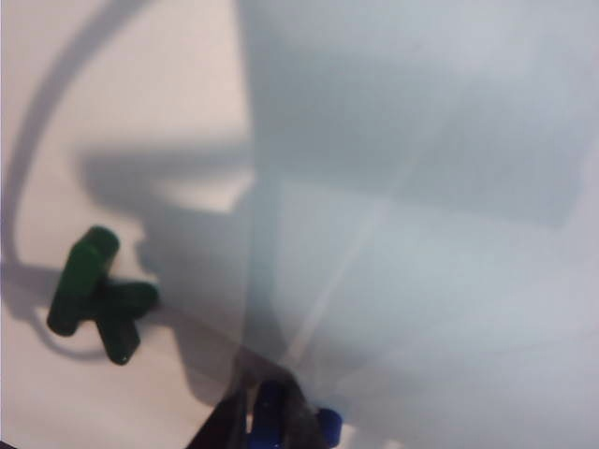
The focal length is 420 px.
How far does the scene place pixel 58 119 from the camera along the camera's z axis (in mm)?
70

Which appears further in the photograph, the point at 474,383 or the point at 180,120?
the point at 474,383

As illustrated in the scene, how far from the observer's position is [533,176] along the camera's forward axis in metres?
0.063

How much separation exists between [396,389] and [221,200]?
0.058 m

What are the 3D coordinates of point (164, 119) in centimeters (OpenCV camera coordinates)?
(-2.2, -1.6, 6.7)

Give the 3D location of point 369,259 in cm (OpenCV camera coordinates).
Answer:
(1.2, 0.7, 7.6)

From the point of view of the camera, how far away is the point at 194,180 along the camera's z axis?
0.238 ft

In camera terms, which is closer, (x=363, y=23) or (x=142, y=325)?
(x=363, y=23)

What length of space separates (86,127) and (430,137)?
0.055 meters

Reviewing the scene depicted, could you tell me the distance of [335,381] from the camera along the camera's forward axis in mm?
96

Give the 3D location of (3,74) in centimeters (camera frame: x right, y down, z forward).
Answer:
(-4.8, -2.4, 6.7)

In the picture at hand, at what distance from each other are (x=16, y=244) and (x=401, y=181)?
0.078 m

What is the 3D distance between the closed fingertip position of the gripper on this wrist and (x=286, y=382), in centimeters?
0.6

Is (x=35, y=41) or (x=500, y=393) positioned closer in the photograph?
(x=35, y=41)

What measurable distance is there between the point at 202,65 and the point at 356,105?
0.023 m

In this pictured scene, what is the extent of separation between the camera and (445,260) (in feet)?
0.242

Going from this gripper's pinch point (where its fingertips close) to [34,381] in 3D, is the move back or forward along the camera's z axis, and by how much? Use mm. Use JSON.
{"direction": "forward", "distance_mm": 20}

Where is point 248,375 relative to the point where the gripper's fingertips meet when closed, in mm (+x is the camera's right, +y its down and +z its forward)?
(-4, -1, 5)

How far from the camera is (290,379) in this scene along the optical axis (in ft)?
0.323

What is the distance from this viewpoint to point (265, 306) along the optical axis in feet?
0.284

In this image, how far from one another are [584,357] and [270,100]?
0.075 metres

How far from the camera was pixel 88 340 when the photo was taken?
0.102 metres

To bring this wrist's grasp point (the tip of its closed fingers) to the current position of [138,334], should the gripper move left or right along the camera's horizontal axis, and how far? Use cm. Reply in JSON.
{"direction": "left", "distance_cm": 2.9}

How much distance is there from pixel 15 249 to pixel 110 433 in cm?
6.7

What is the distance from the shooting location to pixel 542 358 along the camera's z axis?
0.272 ft
